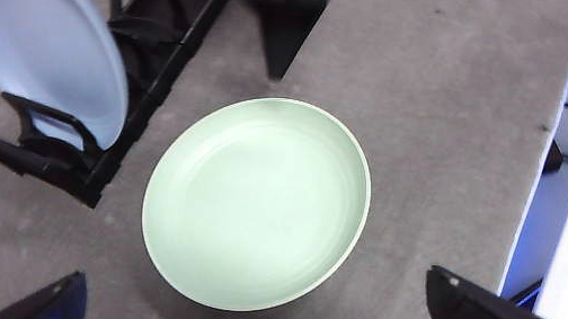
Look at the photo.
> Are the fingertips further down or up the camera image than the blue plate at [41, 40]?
Down
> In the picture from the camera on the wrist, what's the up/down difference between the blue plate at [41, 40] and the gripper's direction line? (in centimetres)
Up 2.7 cm
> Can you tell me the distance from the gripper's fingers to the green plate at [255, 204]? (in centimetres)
About 32.1 cm
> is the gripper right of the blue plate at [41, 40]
Yes
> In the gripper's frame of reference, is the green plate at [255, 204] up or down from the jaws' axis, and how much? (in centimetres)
Down 10.6 cm
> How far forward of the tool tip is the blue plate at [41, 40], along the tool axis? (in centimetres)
About 39.0 cm
